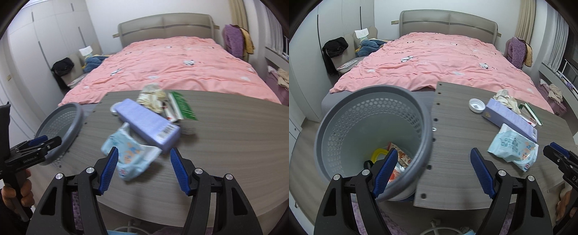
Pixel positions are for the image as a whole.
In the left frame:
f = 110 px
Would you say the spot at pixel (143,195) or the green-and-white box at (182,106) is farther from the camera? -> The farther one is the green-and-white box at (182,106).
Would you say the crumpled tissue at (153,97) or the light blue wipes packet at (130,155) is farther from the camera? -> The farther one is the crumpled tissue.
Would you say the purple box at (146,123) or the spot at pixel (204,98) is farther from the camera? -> The farther one is the spot at pixel (204,98).
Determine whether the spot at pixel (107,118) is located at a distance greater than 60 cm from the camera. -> no
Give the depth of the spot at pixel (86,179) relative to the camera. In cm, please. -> Maybe 6.2 cm.
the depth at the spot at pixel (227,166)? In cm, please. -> It's roughly 13.2 cm from the lens.
